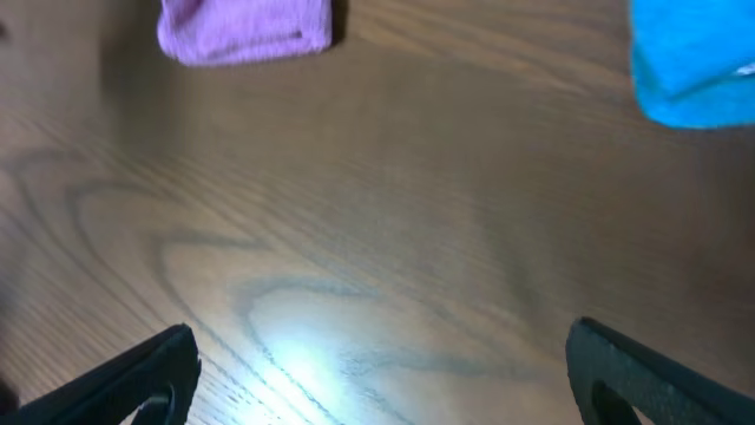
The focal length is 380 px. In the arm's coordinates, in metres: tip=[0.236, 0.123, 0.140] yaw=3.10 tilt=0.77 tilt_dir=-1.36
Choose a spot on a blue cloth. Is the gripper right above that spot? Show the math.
Blue cloth: pixel (693, 46)
Where the gripper would land: (433, 342)
Gap right in the picture ≈ 0.155 m
Gap up in the picture ≈ 0.157 m
Picture right, in the arm's axes = (cos(yaw), sin(yaw)) = (cos(3.10), sin(3.10)) = (-0.999, 0.042)
Picture up, in the arm's axes = (-sin(yaw), cos(yaw)) = (-0.042, -0.999)
Move = gap right × picture right + gap up × picture up = 0.155 × (-0.999, 0.042) + 0.157 × (-0.042, -0.999) = (-0.161, -0.150) m
Goal = tip + move = (0.236, 0.123) + (-0.161, -0.150) = (0.075, -0.027) m
Length of the move = √((-0.161)² + (-0.150)²) = 0.220 m
Lined up (within 0.02 m)? 0.220 ≥ 0.02, so no
